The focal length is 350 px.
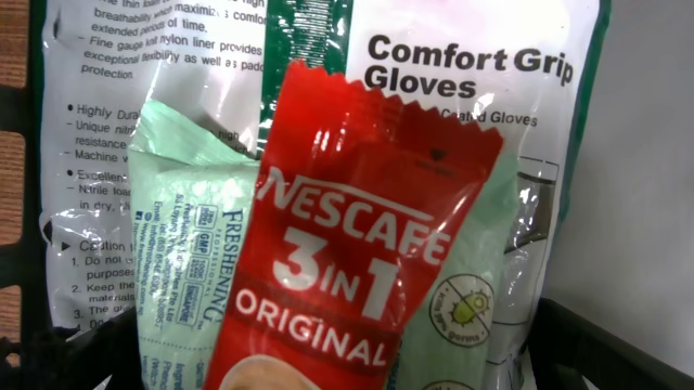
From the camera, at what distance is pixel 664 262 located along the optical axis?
0.097m

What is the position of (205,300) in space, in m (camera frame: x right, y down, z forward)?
(-0.026, 0.019, 0.064)

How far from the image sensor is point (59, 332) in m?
0.085

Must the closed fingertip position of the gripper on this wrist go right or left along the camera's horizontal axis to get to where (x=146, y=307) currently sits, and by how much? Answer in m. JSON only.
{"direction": "left", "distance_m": 0.037}

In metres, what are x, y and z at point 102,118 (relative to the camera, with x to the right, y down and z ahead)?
(-0.058, -0.018, 0.082)

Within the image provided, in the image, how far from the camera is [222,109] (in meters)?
0.084

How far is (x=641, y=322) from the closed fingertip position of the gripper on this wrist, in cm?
8.3

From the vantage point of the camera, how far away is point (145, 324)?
0.218 feet

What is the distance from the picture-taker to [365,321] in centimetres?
5.1

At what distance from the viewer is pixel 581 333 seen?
0.074 metres

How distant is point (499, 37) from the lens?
0.082 metres

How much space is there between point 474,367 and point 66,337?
0.310 ft

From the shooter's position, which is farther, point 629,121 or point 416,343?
point 629,121

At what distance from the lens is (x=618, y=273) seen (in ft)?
0.319

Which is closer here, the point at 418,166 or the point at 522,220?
the point at 418,166

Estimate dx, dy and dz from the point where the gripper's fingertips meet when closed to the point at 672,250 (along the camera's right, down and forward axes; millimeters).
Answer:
(91, -18, 1)

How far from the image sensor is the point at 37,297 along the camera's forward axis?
8.6cm

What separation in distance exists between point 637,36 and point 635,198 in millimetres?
43

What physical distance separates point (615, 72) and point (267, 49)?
0.299 ft

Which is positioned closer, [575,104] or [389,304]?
[389,304]

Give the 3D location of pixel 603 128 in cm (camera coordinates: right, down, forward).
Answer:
(6.9, -1.8, 9.5)

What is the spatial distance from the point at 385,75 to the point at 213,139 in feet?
0.141

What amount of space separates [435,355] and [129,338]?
66mm
